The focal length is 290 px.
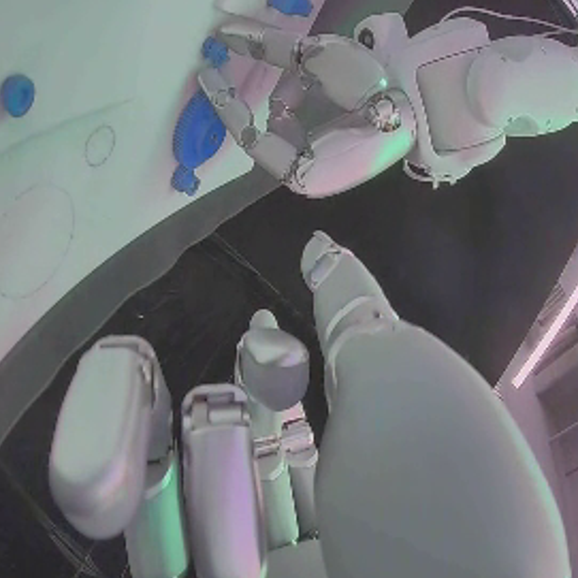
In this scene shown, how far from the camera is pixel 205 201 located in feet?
1.187

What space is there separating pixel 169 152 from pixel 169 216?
73mm

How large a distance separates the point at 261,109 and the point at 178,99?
0.152 meters

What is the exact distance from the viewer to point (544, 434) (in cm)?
186.4

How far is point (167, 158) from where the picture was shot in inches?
9.52

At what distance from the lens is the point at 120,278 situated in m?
0.268

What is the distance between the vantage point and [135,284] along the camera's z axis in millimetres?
297

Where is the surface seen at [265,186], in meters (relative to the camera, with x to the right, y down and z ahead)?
(-0.046, -0.153, 0.538)

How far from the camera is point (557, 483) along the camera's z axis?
1.549 m

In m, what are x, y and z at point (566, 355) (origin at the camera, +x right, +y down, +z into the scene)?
(2.715, 0.385, 1.932)

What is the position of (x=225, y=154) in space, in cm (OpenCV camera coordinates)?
(-7.7, -12.7, 33.2)

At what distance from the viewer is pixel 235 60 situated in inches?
9.34

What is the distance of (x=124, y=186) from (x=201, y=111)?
0.252 feet

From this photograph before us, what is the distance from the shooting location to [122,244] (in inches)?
9.61

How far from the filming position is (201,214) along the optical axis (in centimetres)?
37.0
